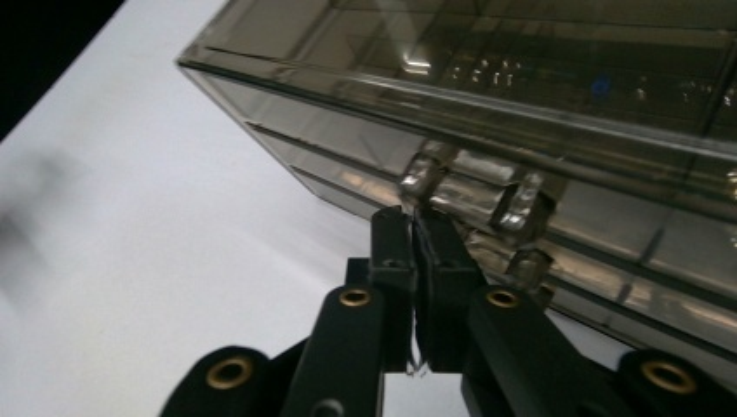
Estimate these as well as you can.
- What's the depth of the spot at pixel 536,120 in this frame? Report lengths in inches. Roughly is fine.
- Estimated at 3 inches.
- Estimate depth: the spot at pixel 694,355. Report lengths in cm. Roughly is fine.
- Roughly 9 centimeters from the viewpoint.
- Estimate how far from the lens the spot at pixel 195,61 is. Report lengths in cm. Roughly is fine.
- Estimated at 13 centimeters.
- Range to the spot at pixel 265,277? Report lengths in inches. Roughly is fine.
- 8 inches.
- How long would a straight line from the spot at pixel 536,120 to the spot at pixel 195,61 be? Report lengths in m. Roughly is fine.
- Close to 0.12 meters.
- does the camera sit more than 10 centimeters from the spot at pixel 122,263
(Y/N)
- Y
